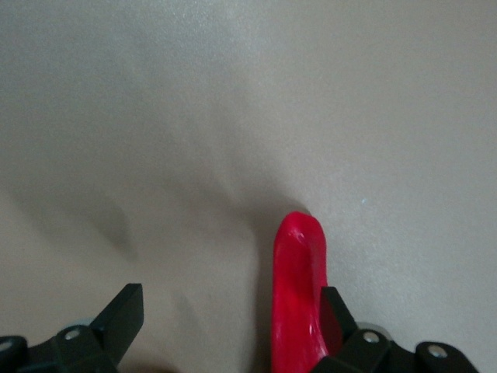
**Question:** Is the red chili pepper left or right of the robot hand?
**Answer:** For the red chili pepper, it's right.

**Question:** by how far is the red chili pepper above or below the gripper axis in the wrist cam image
**Answer:** It's 2.2 centimeters down.

